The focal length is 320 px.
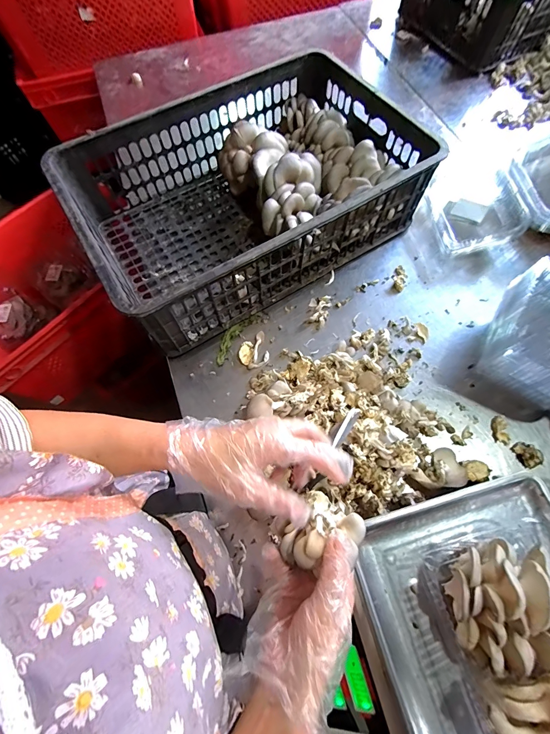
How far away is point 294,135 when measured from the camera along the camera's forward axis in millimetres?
667

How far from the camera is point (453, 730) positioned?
1.000 ft

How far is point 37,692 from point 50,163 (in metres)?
0.706

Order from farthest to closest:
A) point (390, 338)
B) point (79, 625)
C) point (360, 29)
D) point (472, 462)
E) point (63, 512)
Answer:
point (360, 29) > point (390, 338) > point (472, 462) > point (63, 512) > point (79, 625)

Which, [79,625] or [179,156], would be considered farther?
[179,156]

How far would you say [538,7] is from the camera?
2.502 feet

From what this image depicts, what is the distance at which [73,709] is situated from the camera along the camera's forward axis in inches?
5.65

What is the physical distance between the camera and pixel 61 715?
14.1cm

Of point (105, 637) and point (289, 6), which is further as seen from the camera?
point (289, 6)

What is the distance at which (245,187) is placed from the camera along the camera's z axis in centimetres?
68.5

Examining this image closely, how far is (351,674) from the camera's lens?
1.171 ft

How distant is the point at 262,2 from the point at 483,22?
0.662 meters

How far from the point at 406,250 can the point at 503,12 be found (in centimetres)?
64.8

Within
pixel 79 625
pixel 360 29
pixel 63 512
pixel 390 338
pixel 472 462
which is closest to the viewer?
pixel 79 625

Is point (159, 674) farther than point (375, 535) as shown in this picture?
No

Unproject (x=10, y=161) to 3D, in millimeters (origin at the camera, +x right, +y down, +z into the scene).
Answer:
(-1524, -1187, 1829)

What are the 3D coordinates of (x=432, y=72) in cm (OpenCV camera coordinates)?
(42.3, -79.2, 85.4)

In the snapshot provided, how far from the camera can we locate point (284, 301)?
24.24 inches

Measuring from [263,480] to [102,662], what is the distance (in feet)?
0.490

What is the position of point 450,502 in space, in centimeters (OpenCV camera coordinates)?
(20.3, 15.6, 36.7)

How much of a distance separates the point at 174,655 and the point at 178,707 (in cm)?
2.4

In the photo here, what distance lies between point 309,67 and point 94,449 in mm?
826

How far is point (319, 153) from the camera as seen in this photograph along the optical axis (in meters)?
0.639
